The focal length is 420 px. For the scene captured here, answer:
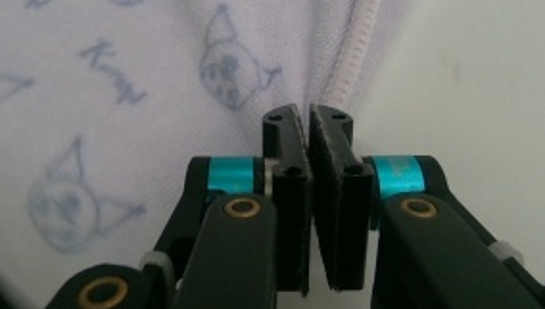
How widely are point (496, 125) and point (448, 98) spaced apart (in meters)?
0.01

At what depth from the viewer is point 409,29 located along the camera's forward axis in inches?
5.10

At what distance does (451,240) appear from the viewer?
62mm

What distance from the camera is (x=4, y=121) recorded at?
4.27 inches

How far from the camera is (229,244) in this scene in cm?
6.1

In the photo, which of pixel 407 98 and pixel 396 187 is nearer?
pixel 396 187

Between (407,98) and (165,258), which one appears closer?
(165,258)

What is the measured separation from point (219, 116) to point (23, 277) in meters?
0.06

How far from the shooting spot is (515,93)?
12.1cm

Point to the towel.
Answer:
(94,12)

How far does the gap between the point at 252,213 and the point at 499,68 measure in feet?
0.32

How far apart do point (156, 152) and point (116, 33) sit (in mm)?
45

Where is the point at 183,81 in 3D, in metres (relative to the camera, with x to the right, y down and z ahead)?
(-0.025, -0.020, 0.113)

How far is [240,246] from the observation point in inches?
2.41

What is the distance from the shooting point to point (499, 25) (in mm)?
129

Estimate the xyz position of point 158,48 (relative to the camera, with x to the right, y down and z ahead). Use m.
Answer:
(-0.033, -0.031, 0.119)

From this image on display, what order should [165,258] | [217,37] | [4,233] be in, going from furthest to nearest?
[217,37] > [4,233] > [165,258]

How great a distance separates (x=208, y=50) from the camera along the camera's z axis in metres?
0.12
